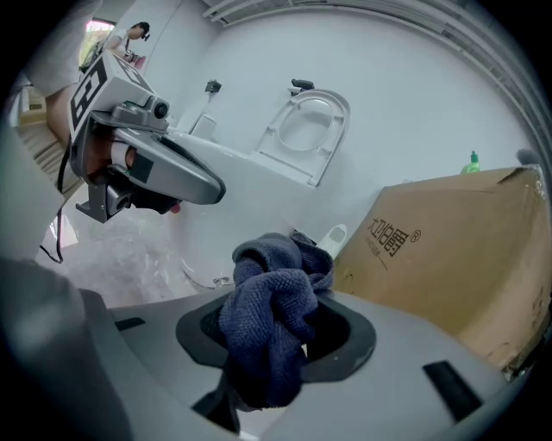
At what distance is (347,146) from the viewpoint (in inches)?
27.31

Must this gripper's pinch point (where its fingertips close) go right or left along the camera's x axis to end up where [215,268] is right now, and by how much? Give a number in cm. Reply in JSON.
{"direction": "left", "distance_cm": 16.4}

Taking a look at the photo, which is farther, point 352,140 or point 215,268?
point 352,140

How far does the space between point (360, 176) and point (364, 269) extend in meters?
0.583

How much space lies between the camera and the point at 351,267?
1.623 ft

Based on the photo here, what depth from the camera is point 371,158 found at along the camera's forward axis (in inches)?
25.57

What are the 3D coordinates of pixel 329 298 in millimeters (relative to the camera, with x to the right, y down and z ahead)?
(35, 51, 78)

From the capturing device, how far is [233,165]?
18.9 cm

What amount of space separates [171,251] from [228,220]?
38.7 cm

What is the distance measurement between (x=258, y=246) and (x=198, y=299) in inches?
2.07

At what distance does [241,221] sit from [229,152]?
0.134m

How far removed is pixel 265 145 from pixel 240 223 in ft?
1.691

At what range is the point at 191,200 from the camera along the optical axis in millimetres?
90

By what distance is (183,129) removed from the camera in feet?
2.809

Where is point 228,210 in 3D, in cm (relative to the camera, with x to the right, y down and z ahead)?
(-9.2, -2.2, 23.6)

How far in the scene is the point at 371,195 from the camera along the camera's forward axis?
692 mm

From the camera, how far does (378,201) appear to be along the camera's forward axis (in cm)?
61.5

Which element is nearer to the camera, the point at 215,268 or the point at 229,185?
the point at 229,185

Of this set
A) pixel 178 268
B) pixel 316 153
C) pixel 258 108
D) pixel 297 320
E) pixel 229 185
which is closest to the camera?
pixel 297 320

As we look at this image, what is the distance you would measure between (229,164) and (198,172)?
113mm

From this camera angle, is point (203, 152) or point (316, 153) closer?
point (203, 152)

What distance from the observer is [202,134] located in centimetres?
90.2

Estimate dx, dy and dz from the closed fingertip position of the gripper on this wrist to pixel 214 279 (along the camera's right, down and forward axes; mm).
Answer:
(-182, 119, 249)

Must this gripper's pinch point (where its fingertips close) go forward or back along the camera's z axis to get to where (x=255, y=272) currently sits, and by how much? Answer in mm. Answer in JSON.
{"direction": "back", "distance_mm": 28}

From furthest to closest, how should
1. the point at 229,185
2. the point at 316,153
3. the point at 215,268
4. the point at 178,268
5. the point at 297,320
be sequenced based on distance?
the point at 316,153, the point at 178,268, the point at 215,268, the point at 229,185, the point at 297,320

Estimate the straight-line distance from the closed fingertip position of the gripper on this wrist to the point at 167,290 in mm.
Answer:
417

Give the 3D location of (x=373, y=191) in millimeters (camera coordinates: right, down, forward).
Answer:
(587, -188, 682)
